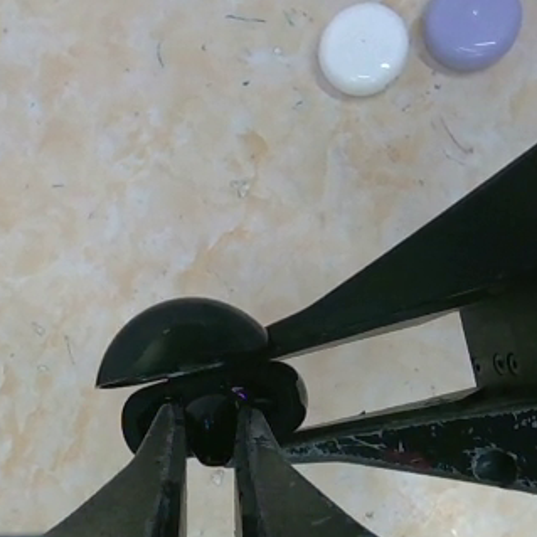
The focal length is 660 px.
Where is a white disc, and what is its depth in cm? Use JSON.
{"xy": [362, 49], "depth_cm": 35.8}
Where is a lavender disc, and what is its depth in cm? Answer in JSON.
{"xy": [472, 21], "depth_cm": 34.3}
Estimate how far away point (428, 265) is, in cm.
14.1
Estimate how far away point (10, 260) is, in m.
0.423
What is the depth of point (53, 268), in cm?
41.6
